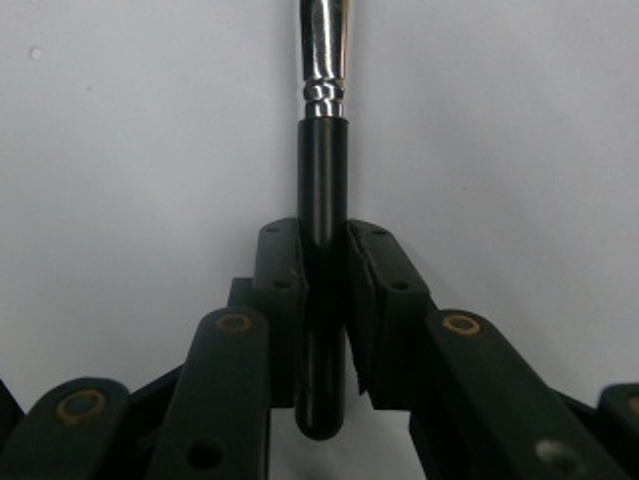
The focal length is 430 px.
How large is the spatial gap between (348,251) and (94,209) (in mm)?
68

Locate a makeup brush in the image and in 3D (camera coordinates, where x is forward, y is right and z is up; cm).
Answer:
(322, 171), at (9.2, 0.0, 1.5)

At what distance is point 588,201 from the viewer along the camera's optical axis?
4.39 inches

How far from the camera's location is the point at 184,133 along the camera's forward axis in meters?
0.11

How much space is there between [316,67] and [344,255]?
4.0 cm

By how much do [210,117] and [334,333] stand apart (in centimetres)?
6.2

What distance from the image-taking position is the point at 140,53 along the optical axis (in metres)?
0.11

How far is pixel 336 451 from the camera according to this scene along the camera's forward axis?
11.6cm

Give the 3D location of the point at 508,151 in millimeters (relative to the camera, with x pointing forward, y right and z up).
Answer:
(111, 46, 22)

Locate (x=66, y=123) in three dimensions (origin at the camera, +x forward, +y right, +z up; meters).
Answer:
(0.109, -0.067, 0.031)

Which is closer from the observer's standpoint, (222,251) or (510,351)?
(510,351)

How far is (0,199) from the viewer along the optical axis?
0.11 m

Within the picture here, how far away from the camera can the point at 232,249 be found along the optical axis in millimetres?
110

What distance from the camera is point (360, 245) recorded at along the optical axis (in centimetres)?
8.9

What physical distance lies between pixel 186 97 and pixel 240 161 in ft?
0.07

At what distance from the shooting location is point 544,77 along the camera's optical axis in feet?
0.36

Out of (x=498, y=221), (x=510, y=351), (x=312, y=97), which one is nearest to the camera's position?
(x=510, y=351)
